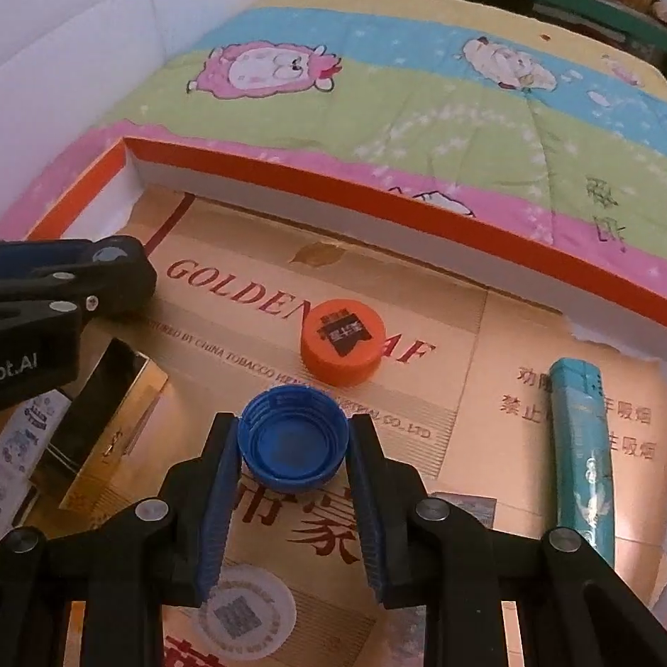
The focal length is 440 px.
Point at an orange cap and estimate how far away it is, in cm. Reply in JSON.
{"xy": [341, 331], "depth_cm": 15.0}
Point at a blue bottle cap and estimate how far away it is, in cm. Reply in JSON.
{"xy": [290, 430], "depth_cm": 12.4}
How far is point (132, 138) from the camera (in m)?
0.197
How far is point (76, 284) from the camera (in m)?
0.115
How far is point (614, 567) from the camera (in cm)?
9.6
